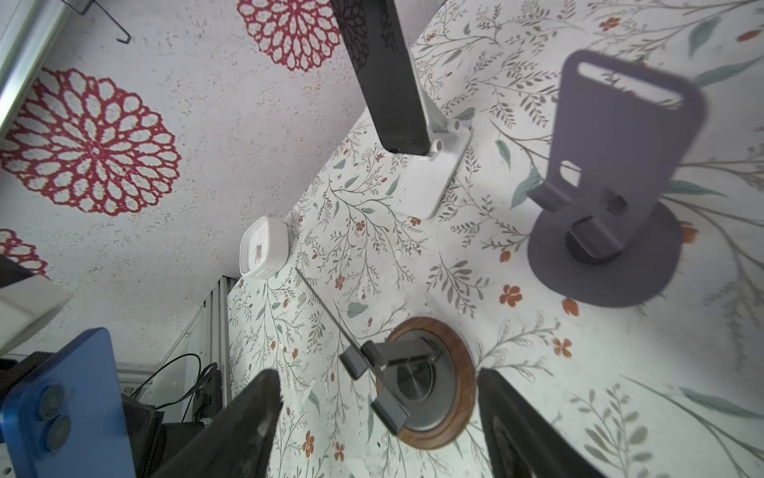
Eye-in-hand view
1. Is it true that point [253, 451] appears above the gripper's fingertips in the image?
no
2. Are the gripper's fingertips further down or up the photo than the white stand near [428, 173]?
down
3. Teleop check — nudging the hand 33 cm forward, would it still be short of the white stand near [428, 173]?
no
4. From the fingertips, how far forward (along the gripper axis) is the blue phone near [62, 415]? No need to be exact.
approx. 3 cm
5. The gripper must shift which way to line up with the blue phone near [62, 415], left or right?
left
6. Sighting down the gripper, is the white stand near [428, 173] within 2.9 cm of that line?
no
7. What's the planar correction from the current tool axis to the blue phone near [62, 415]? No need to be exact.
left by 18 cm, then down by 6 cm
